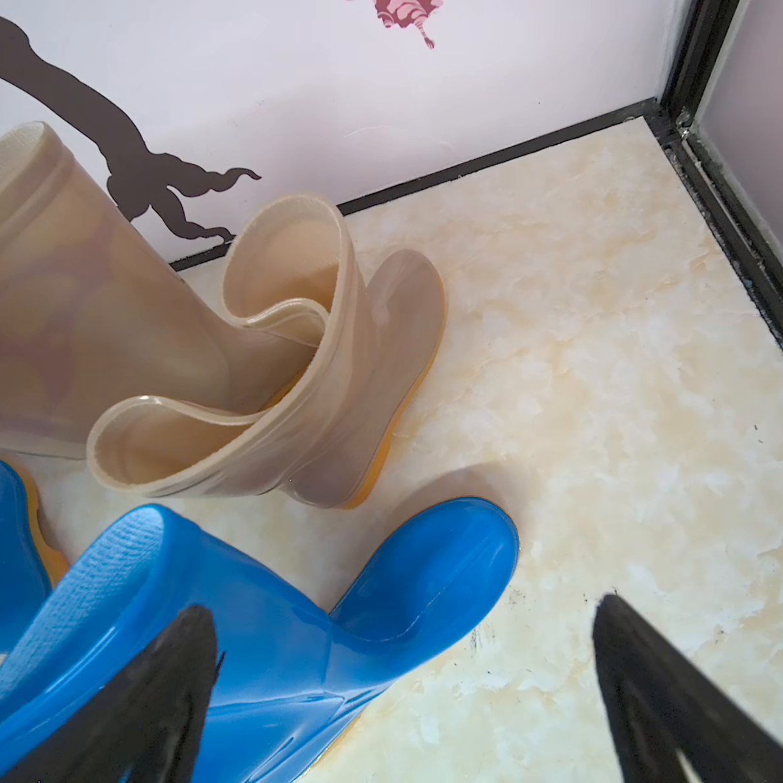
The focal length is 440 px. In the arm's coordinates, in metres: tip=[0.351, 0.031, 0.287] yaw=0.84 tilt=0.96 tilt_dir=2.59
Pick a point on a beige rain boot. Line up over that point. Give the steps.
Beige rain boot: pixel (17, 316)
Going straight down, the gripper lands at: (493, 621)
Gap right in the image: about -0.235 m
Gap up in the image: about 0.137 m
Image right, in the arm's axes = (cos(yaw), sin(yaw)) = (cos(0.84), sin(0.84)) = (0.667, 0.745)
Image up, in the arm's axes = (-sin(yaw), cos(yaw)) = (-0.745, 0.667)
Move = gap right * image right + gap up * image up = -0.235 * (0.667, 0.745) + 0.137 * (-0.745, 0.667) = (-0.259, -0.084) m
Target = tip + move = (0.351, 0.031) + (-0.259, -0.084) = (0.092, -0.053) m
Length of the move = sqrt((-0.259)^2 + (-0.084)^2) = 0.272 m
Lined up before the move (within 0.02 m)? 0.272 >= 0.02, so no
